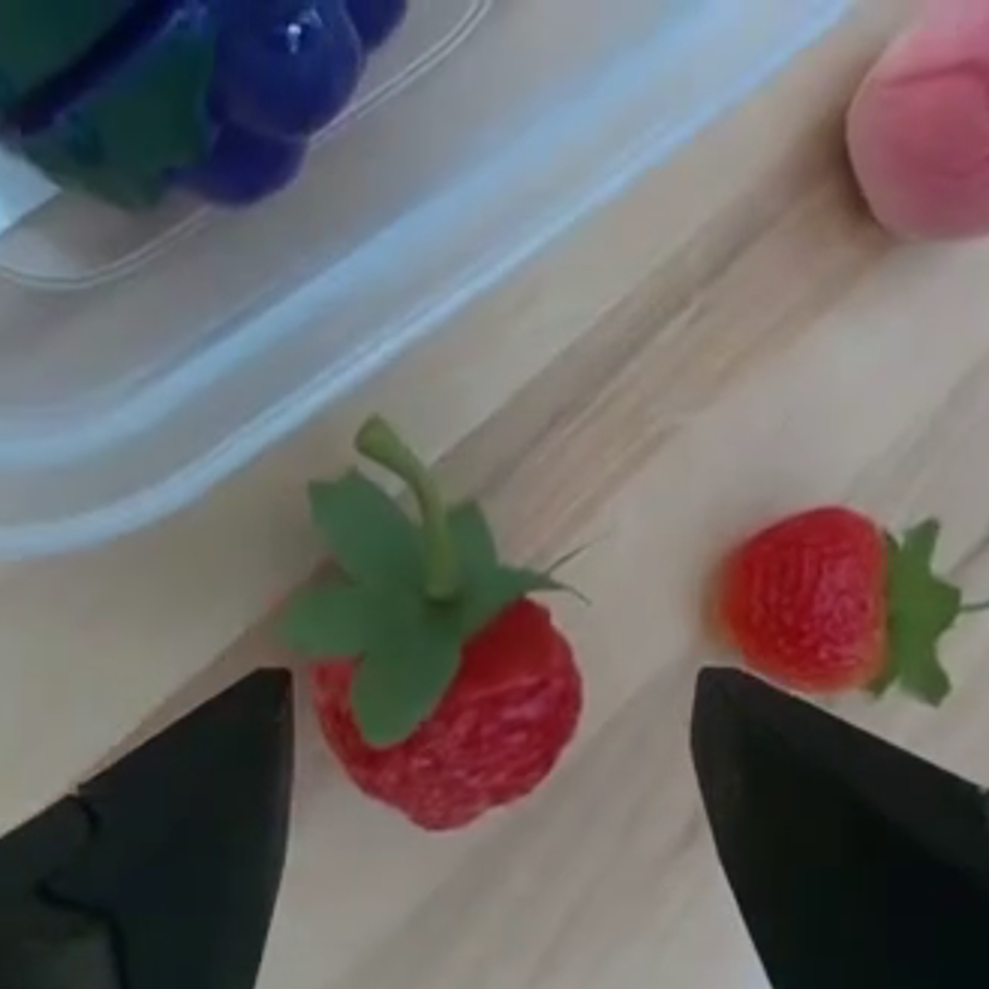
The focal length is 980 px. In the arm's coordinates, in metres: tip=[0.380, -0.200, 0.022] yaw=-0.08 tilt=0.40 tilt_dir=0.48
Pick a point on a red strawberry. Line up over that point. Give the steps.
Red strawberry: pixel (452, 698)
Going straight down, the gripper lands at: (497, 715)
Gap right in the picture ~ -0.005 m
Gap up in the picture ~ 0.002 m
Picture right, in the arm's axes = (cos(yaw), sin(yaw)) = (cos(-0.08), sin(-0.08)) = (0.997, -0.080)
Picture up, in the arm's axes = (-sin(yaw), cos(yaw)) = (0.080, 0.997)
Move = gap right * picture right + gap up * picture up = -0.005 * (0.997, -0.080) + 0.002 * (0.080, 0.997) = (-0.005, 0.002) m
Target = tip + move = (0.380, -0.200) + (-0.005, 0.002) = (0.375, -0.198) m
Distance to move = sqrt((-0.005)**2 + 0.002**2) = 0.005 m
Lined up before moving (within 0.02 m)? 0.005 < 0.02, so yes
